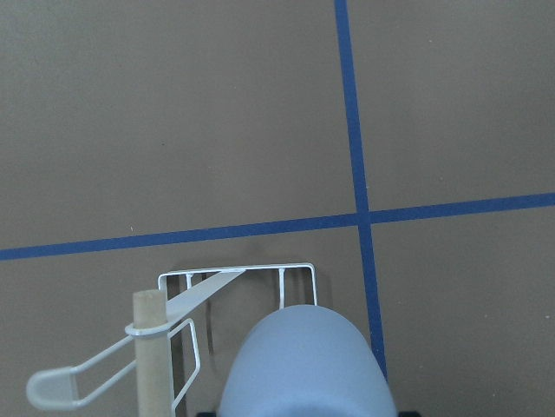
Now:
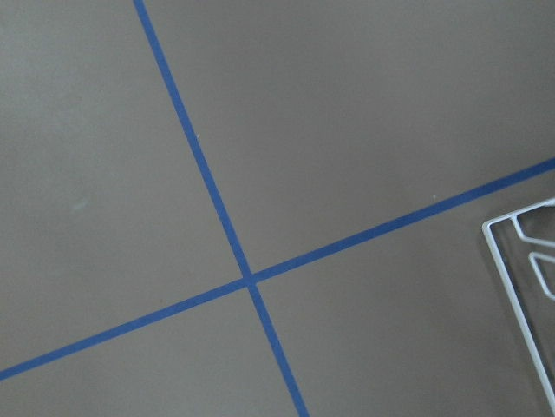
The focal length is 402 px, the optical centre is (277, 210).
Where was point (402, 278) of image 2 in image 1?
[90, 300]
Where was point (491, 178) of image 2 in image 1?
[203, 220]
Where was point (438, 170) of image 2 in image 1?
[154, 197]
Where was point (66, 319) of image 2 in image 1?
out of view
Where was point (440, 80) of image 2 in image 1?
[182, 100]
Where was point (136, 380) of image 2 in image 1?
out of view
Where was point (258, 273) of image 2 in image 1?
out of view
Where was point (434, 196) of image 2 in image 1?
[142, 223]
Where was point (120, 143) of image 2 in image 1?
out of view
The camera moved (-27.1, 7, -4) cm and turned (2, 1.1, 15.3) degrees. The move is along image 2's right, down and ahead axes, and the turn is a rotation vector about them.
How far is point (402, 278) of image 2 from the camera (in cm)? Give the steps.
Match in image 1: (90, 300)
Lens distortion: small
Corrected for the turn = (90, 300) rotated by (-2, -1.1, -15.3) degrees = (112, 364)
Shift in x = 112 - 402 = -290 px
Pixels from centre = 112 - 277 = -165 px
Depth = (focal length × move right - pixels from centre × move ahead) / shift = (402 × (-27.1) - (-165) × (-4)) / (-290) = (-10894.2 - 660) / (-290) = -11554.2 / (-290) = 39.8 cm
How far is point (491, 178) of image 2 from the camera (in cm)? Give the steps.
Match in image 1: (203, 220)
Lens distortion: small
Corrected for the turn = (203, 220) rotated by (-2, -1.1, -15.3) degrees = (202, 254)
Shift in x = 202 - 491 = -289 px
Pixels from centre = 202 - 277 = -75 px
Depth = (focal length × move right - pixels from centre × move ahead) / shift = (402 × (-27.1) - (-75) × (-4)) / (-289) = (-10894.2 - 300) / (-289) = -11194.2 / (-289) = 38.7 cm
